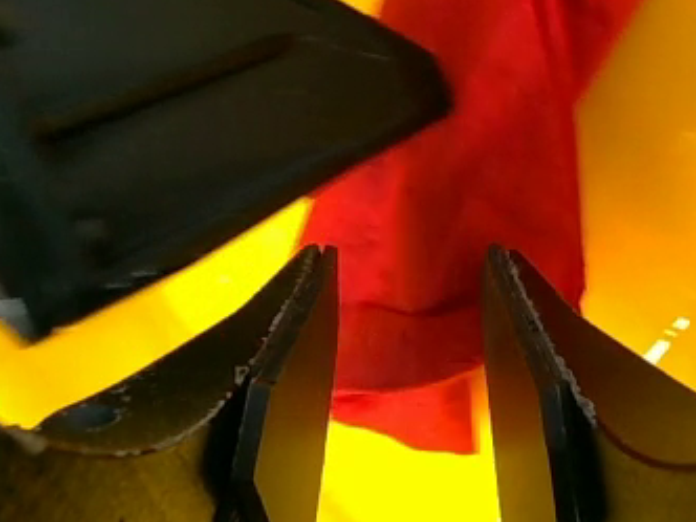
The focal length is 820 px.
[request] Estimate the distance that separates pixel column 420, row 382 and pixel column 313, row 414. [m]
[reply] I'd say 0.058 metres.
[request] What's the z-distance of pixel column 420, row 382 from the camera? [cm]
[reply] Approximately 17.5 centimetres.
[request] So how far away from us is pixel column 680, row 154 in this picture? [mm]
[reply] Pixel column 680, row 154 sits about 152 millimetres away.
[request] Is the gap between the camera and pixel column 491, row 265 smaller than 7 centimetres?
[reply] No.
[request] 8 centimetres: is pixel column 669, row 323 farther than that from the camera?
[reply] Yes.
